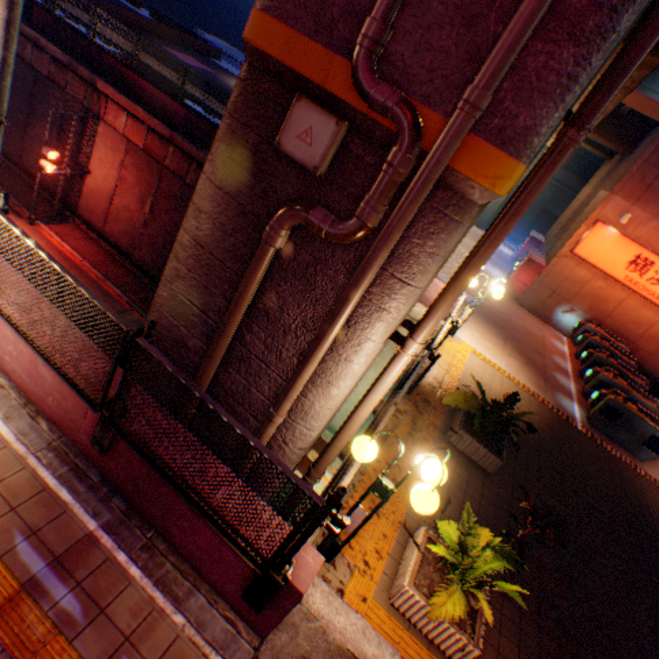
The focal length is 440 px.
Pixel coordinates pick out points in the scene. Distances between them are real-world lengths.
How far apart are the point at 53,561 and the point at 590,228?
20.4 meters

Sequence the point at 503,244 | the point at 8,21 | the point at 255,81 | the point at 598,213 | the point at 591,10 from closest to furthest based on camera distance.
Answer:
the point at 591,10 < the point at 8,21 < the point at 255,81 < the point at 598,213 < the point at 503,244

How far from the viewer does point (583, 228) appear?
60.5 ft

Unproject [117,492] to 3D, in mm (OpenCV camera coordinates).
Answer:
(-2452, 1858, 5123)

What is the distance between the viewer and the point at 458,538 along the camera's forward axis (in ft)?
18.5

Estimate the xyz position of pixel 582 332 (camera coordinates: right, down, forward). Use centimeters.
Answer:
(1085, 7, 1916)

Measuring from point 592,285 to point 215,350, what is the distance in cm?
1871

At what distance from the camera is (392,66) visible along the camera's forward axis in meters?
3.87

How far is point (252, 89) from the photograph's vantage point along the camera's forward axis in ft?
15.0

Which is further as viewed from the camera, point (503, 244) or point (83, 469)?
point (503, 244)

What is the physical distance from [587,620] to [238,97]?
8.96 m

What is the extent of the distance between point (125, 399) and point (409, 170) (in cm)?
351

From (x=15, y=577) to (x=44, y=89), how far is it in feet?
69.3

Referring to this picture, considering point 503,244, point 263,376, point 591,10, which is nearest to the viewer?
point 591,10

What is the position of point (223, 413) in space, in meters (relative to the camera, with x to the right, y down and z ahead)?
(-0.91, 0.71, 3.79)

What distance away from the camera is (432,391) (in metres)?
10.2

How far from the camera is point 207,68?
102 ft

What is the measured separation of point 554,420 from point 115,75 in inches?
778

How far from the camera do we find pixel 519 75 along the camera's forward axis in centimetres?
352

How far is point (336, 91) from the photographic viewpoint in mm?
4144

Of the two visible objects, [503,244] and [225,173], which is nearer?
[225,173]

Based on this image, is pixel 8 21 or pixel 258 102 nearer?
pixel 8 21

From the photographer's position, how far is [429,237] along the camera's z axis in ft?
14.1
